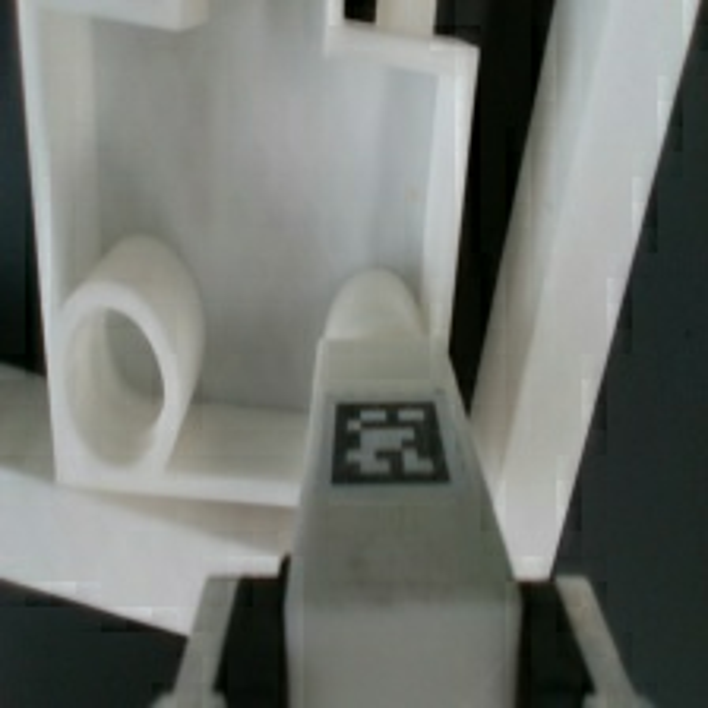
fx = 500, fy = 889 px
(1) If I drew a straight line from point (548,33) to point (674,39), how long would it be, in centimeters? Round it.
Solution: 3
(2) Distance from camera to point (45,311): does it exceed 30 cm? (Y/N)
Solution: N
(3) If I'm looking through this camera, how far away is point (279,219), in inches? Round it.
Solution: 6
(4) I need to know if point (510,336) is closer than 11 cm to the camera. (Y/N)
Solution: N
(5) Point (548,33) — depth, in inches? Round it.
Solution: 5
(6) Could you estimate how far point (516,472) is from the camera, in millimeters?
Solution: 135
